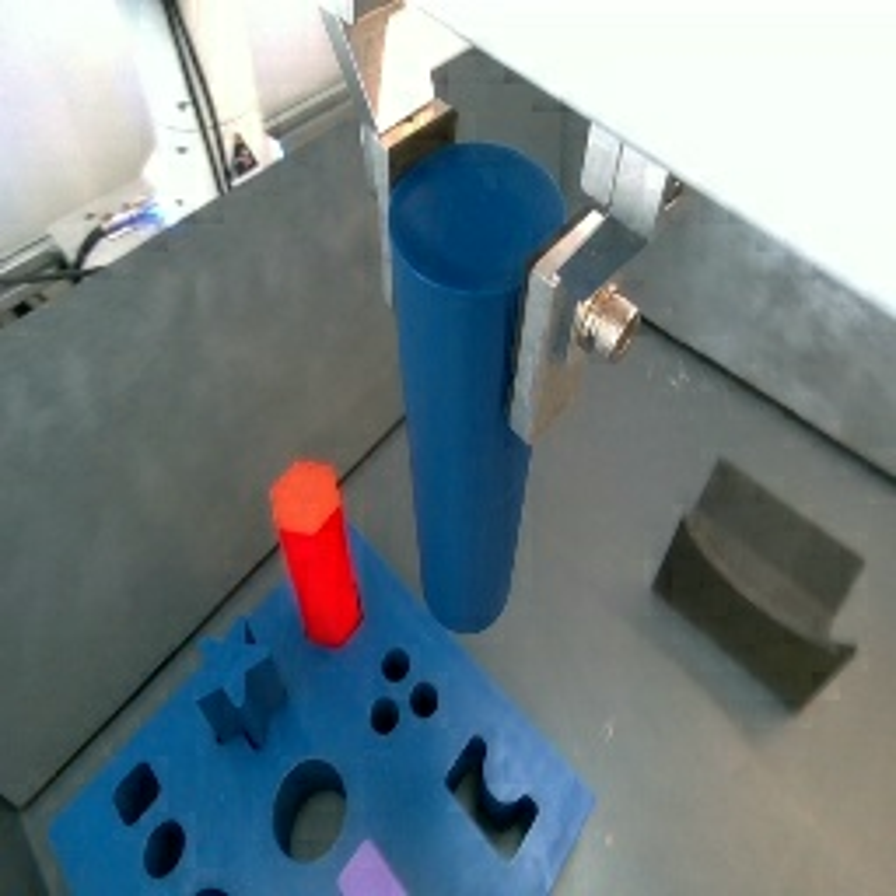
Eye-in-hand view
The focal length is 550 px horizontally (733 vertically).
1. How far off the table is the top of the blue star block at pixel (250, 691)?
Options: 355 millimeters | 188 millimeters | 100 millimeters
100 millimeters
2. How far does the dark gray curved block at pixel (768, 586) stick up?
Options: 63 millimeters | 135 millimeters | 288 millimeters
63 millimeters
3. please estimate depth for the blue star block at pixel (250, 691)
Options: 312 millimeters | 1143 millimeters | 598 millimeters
312 millimeters
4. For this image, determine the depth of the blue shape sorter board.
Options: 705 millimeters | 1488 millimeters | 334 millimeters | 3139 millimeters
334 millimeters
